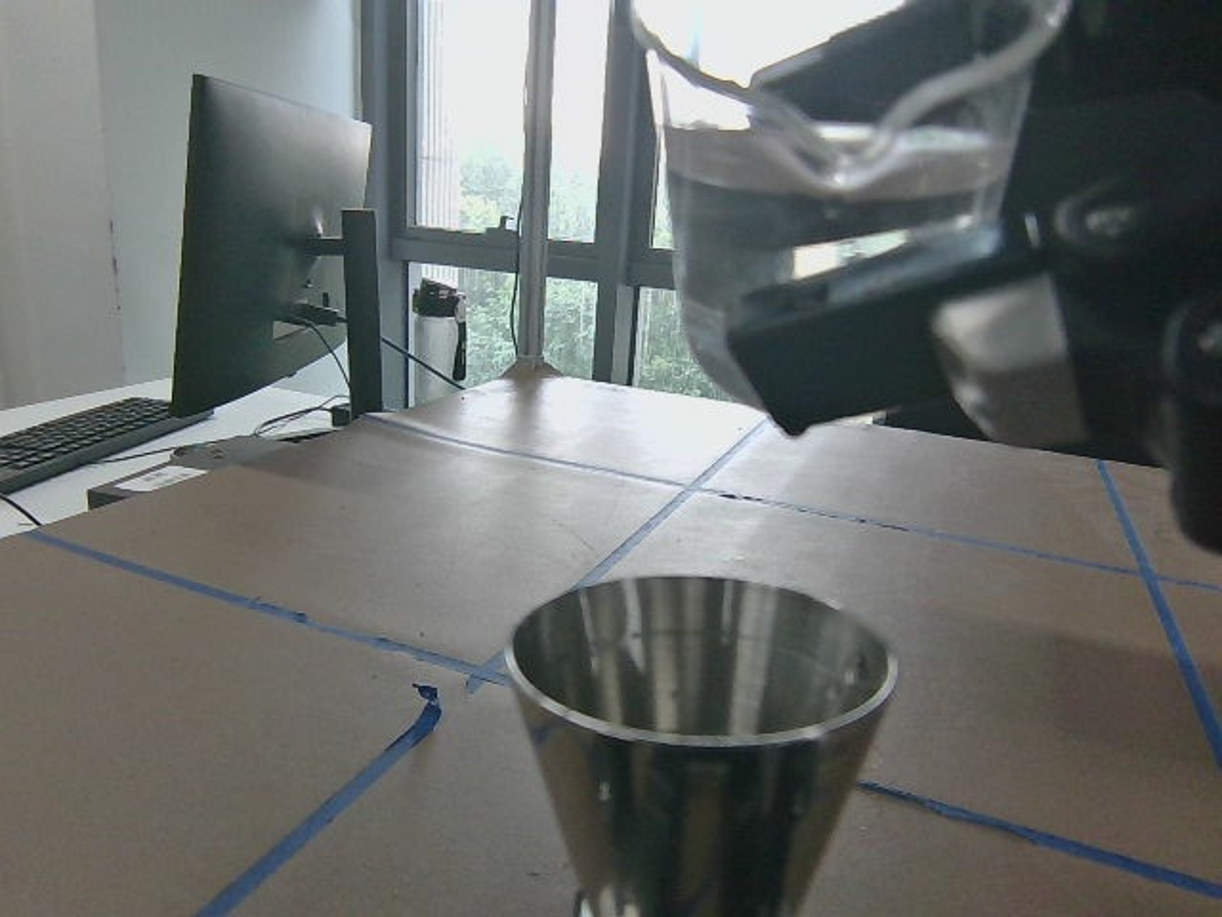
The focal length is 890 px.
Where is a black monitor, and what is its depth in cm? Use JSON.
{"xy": [277, 167], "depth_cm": 94.9}
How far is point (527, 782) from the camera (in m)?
0.43
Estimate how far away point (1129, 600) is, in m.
0.69
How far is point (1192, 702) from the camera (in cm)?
54.5
